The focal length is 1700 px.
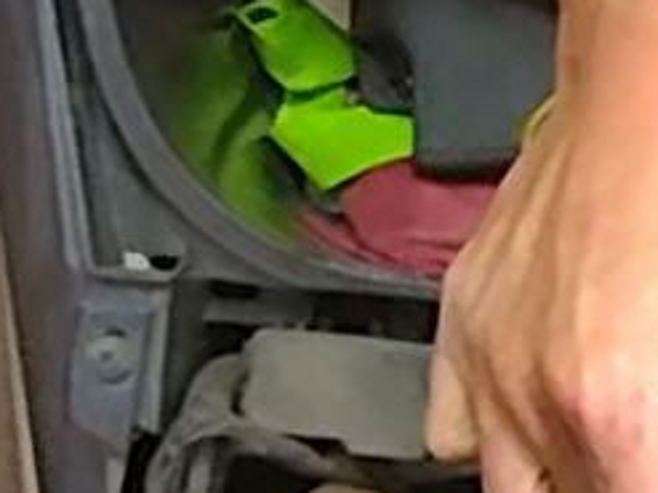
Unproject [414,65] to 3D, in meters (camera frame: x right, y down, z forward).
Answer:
(0.028, -0.058, 0.546)

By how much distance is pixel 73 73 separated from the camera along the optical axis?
0.44 meters

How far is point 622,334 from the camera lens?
361mm

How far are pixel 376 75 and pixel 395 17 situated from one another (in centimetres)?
2.2

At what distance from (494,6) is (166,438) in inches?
7.69

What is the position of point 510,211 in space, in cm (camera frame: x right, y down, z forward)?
(4.3, -0.8, 40.0)

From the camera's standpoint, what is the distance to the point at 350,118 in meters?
0.58

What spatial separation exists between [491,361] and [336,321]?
71mm

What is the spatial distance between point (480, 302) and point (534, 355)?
25 millimetres

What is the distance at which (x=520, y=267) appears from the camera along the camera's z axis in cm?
38.8

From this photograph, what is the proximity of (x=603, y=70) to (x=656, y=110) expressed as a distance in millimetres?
16

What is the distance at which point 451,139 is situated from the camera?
0.54m

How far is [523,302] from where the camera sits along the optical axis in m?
0.38

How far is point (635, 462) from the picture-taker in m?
0.37

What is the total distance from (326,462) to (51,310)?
8.0cm

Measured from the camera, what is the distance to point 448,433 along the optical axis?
0.42 meters

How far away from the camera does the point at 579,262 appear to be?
1.211ft

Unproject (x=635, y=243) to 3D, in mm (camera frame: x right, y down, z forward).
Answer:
(67, 0, 368)
